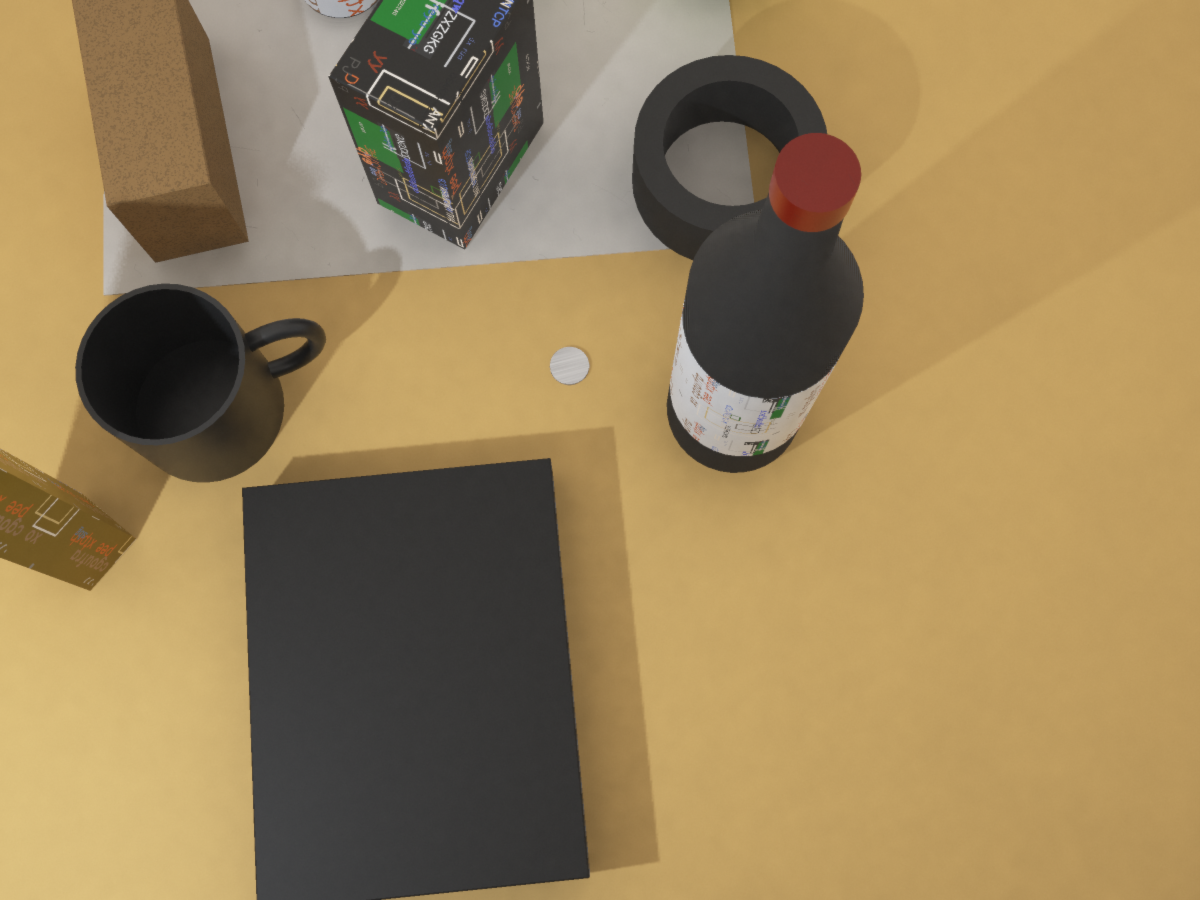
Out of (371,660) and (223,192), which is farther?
(223,192)

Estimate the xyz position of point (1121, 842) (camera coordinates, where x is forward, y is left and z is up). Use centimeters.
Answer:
(69.7, -27.3, -20.6)

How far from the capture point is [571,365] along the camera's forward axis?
0.757m

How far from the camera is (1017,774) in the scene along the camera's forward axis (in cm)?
70.5

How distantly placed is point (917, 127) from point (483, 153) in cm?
26.6

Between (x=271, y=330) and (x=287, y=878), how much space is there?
27.5cm

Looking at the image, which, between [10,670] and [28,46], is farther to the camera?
[28,46]

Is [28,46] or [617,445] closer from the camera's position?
[617,445]

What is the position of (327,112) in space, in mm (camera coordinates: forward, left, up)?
(796, 163, 202)

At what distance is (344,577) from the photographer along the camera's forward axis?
27.20 inches

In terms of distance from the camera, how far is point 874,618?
72.5 cm

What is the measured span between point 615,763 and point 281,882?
0.587 feet

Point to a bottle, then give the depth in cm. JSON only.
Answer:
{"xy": [768, 312], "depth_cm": 53.5}

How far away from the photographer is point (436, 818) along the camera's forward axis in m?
0.662

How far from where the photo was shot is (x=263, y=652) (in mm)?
682

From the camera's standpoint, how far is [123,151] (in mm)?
703

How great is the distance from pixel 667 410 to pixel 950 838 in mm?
273

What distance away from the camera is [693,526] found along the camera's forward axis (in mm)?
737
